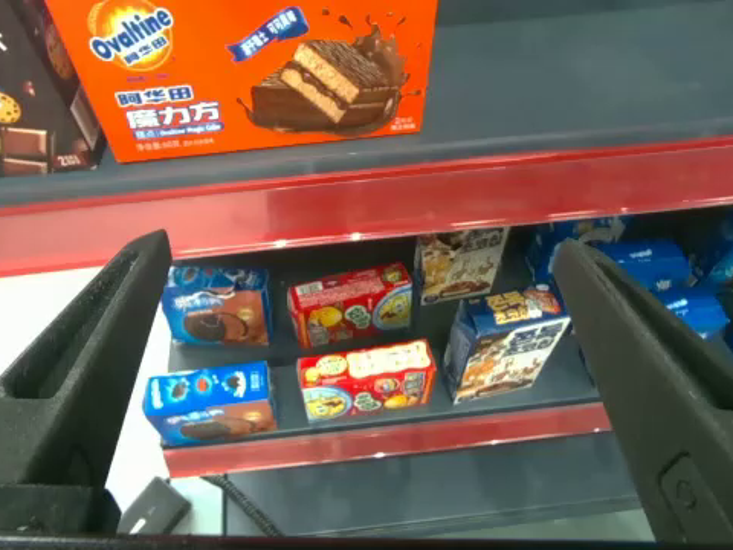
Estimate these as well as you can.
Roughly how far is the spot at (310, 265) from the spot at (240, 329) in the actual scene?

About 11.1 cm, straight-line.

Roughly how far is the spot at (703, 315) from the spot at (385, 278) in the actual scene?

About 31.8 cm, straight-line.

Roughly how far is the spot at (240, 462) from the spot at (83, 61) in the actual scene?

About 45.3 cm, straight-line.

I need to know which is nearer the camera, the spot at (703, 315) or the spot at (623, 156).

That's the spot at (623, 156).

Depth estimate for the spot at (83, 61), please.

It's roughly 20.0 cm from the lens.

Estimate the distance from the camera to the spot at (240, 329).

Looks like 57.3 cm.

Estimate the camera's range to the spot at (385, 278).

I'd estimate 55.9 cm.

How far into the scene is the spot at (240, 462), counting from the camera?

54.2 cm from the camera.

